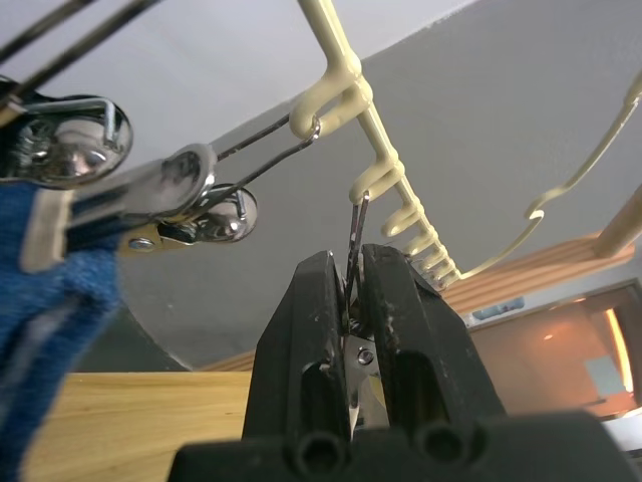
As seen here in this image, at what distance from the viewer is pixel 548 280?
440 millimetres

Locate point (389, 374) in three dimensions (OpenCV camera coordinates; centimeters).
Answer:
(1.1, 2.2, 6.5)

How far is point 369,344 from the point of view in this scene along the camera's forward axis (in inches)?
3.53

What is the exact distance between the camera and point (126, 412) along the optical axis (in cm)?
30.7

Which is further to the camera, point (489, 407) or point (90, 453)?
point (90, 453)

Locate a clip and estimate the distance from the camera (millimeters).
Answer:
[365, 356], 89 millimeters

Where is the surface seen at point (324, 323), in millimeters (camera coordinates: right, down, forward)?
(0, 15, 71)

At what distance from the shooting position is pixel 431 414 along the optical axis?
60 millimetres

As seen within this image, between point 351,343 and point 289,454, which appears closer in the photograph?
point 289,454

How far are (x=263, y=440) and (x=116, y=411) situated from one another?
0.306m

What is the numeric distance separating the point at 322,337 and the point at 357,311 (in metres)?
0.025

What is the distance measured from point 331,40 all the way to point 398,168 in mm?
67

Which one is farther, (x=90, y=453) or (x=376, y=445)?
(x=90, y=453)

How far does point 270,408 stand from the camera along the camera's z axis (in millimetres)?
61

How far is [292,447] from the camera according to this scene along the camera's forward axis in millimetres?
51

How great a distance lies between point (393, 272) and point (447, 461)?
0.040m

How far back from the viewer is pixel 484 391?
0.060 m

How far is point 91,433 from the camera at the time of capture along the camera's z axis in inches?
10.94
